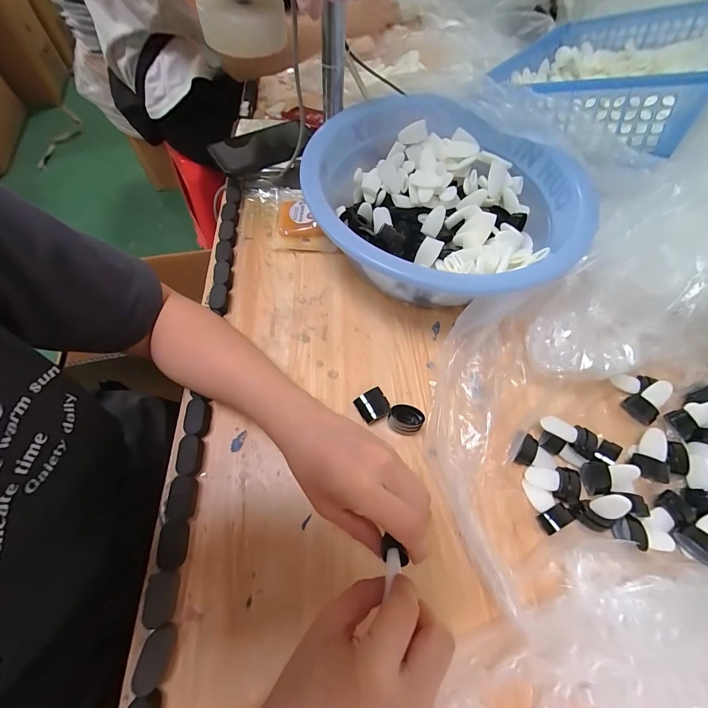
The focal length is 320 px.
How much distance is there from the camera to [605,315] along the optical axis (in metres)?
0.348

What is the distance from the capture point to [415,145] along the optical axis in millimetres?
502

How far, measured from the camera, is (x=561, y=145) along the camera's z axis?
1.401 feet

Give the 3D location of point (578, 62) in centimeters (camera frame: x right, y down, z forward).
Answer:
(46.4, -60.4, 67.0)

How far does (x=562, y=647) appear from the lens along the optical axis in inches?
9.37

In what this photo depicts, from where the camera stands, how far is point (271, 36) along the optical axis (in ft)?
1.260

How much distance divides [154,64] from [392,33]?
0.523 meters

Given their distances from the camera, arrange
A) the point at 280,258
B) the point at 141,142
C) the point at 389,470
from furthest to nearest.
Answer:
the point at 141,142, the point at 280,258, the point at 389,470

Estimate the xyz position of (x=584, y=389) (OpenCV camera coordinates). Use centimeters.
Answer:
(27.1, 4.1, 38.2)

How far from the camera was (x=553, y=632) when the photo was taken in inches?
9.57

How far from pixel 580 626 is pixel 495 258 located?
1.137 ft

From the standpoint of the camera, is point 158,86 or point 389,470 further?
point 158,86

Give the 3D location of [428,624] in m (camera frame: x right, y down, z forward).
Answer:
(0.043, 0.157, 0.189)

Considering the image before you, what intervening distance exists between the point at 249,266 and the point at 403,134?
1.010ft

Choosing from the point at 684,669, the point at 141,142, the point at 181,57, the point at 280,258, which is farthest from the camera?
the point at 141,142

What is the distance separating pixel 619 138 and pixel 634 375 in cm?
30.8

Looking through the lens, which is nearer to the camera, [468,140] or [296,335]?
[296,335]

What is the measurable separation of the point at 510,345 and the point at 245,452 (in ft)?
1.042

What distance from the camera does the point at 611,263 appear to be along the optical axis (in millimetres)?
364

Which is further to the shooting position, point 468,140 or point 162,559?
point 468,140

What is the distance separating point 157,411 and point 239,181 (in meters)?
0.363

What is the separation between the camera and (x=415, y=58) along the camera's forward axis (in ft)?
2.330

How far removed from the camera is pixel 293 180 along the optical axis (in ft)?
1.644
